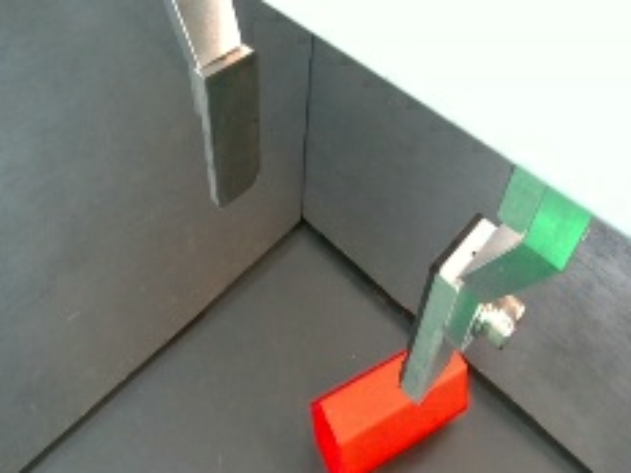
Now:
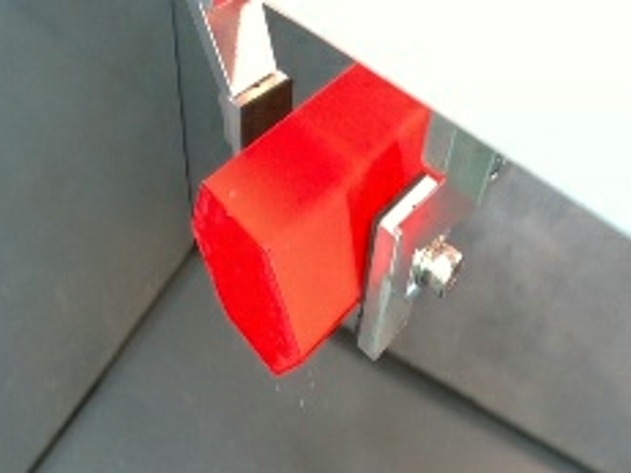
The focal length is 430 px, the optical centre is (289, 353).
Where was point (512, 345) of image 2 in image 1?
[579, 377]
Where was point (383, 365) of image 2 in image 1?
hidden
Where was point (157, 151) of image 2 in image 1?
[282, 135]
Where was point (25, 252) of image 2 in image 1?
[171, 190]
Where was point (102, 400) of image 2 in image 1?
[207, 326]
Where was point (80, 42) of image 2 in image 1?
hidden
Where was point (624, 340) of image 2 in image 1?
out of view
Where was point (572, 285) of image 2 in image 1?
out of view
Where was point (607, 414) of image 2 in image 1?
out of view
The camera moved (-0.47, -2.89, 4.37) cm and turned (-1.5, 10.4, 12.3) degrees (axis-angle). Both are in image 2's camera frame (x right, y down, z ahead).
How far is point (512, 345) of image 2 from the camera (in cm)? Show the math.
In image 1: (579, 377)
Lens distortion: small
Without the rotation = (579, 377) rotated by (1.5, -10.4, -12.3) degrees = (475, 315)
Disparity in x = 475 − 512 = -37 px
Pixels from centre = 475 − 289 = 186 px
Depth = (focal length × move right − pixels from centre × move ahead) / disparity = (430 × (-0.47) − 186 × 4.37) / (-37) = (-202.1 − 812.82) / (-37) = -1014.92 / (-37) = 27.4 cm
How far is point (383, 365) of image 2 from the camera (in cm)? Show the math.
In image 1: hidden, so can't triangulate
Depth by eye ≈ 31.6 cm
